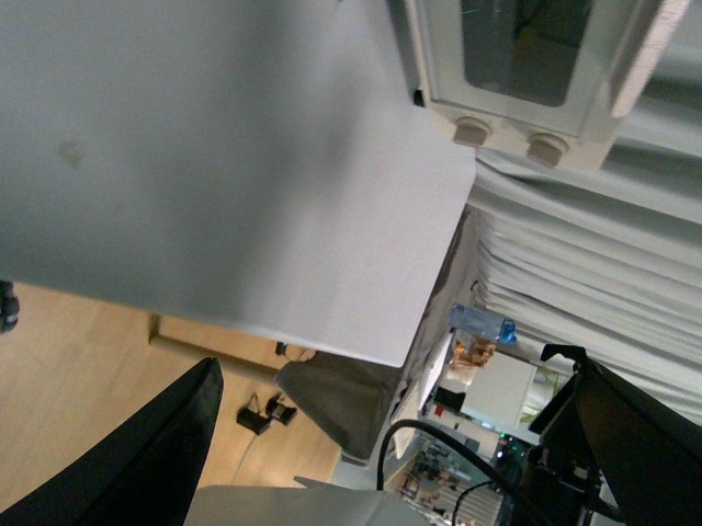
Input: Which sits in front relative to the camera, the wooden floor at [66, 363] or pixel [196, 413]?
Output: pixel [196, 413]
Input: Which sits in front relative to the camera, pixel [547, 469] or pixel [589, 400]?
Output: pixel [589, 400]
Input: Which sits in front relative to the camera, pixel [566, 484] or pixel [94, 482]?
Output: pixel [94, 482]
